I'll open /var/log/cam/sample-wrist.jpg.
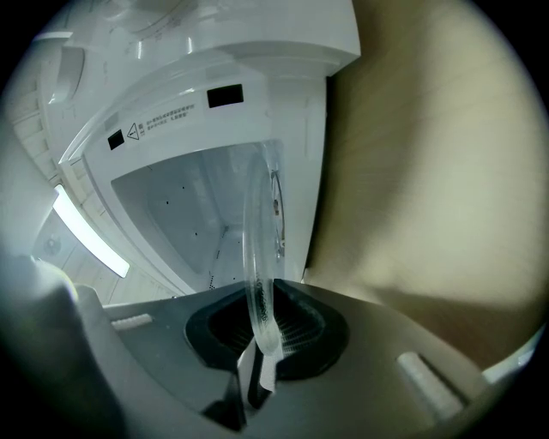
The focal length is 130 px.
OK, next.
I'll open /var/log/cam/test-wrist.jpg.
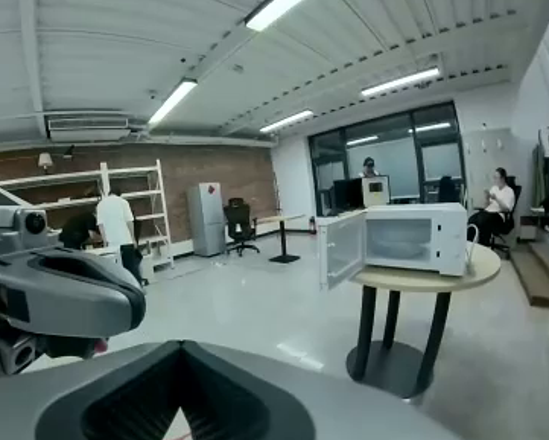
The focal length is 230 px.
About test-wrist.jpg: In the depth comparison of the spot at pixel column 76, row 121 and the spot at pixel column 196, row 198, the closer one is the spot at pixel column 76, row 121.
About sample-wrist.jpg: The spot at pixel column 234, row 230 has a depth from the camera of 42.7 cm.
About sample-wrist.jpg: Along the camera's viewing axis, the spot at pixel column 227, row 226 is 43.5 cm out.
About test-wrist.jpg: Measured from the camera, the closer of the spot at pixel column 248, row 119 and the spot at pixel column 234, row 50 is the spot at pixel column 234, row 50.
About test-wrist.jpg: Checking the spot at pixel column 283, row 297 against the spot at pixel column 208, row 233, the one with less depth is the spot at pixel column 283, row 297.
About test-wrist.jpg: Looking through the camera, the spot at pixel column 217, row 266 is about 417.9 cm away.
